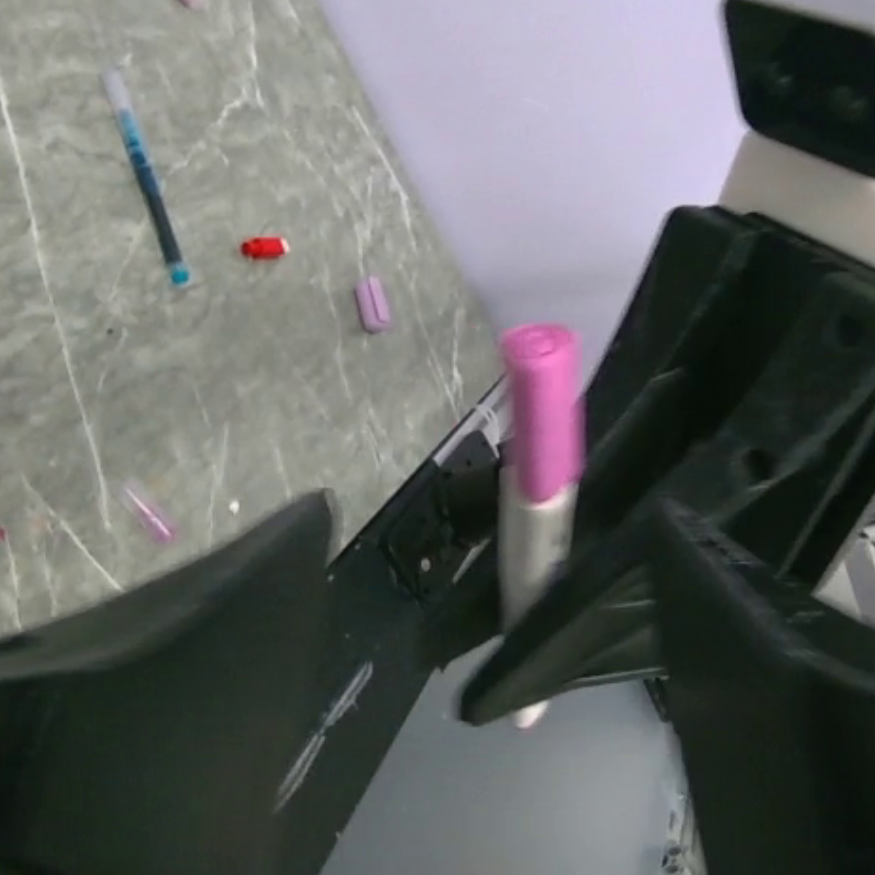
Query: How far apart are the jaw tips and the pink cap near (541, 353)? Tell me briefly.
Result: The gap between the jaw tips and the pink cap near (541, 353) is about 4.8 cm.
